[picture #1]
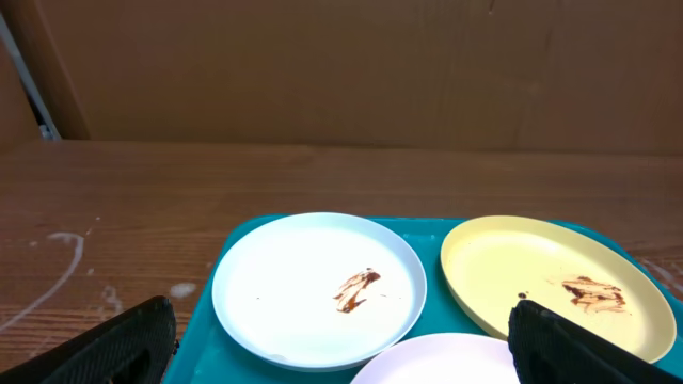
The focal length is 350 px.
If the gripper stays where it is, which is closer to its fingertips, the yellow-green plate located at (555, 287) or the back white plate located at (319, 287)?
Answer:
the back white plate
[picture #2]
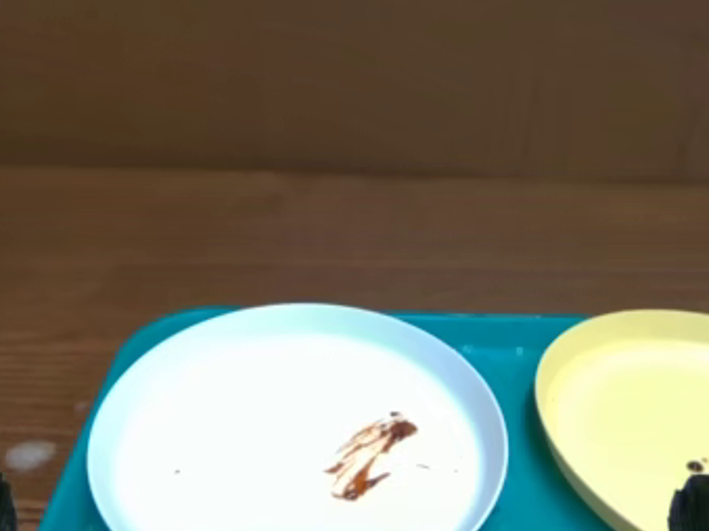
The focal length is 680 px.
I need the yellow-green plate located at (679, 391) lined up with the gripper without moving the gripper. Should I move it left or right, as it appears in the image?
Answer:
left
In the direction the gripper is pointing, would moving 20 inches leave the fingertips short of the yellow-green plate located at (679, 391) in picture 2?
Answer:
no
